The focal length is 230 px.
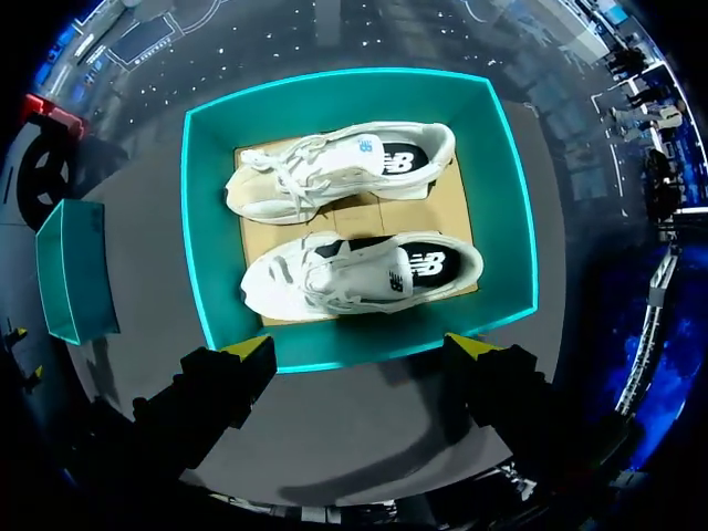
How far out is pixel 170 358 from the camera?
320mm

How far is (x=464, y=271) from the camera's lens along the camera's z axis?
10.24 inches

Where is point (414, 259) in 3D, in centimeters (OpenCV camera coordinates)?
(7.1, 0.5, 29.6)

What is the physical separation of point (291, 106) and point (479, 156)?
259 millimetres

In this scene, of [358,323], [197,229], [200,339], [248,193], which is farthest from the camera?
[200,339]

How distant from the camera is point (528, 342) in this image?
0.374 metres

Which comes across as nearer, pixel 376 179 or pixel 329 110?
pixel 376 179

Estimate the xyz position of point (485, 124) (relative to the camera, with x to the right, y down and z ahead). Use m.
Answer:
(0.166, -0.172, 0.242)

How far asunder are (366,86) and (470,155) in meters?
0.183

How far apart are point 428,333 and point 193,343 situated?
393mm

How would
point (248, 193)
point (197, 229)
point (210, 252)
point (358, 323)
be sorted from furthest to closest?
point (358, 323) → point (248, 193) → point (210, 252) → point (197, 229)

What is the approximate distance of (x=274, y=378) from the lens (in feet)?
1.108

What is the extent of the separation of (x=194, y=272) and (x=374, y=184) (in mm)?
205

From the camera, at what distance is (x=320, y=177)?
0.745ft

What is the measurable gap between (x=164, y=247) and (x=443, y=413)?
0.611 metres

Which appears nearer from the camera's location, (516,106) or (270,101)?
(270,101)

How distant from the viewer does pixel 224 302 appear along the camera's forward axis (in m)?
0.236

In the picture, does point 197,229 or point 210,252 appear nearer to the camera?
point 197,229

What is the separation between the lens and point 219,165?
262 mm

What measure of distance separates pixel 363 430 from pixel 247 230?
1.344ft

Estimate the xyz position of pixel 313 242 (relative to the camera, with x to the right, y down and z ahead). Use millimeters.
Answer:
(-54, -15, 275)

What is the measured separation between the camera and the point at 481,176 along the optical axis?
28.9 cm

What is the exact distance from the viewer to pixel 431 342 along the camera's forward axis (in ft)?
0.684
